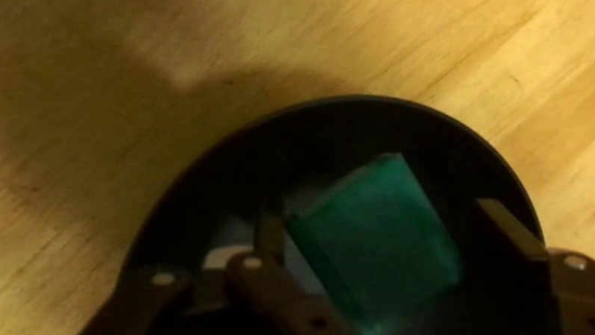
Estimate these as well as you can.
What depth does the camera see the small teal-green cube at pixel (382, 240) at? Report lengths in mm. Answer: 154
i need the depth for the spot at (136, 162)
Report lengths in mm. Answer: 230
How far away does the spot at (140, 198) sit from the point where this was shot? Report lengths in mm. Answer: 232
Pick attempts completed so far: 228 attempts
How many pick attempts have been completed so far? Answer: So far, 228 pick attempts have been completed.
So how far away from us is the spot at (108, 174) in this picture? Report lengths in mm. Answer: 228
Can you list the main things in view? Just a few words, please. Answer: Green block, dark round dish, gripper parts, wooden surface
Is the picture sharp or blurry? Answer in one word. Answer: Blurry
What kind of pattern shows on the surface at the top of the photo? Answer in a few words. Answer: Streaky wood grain
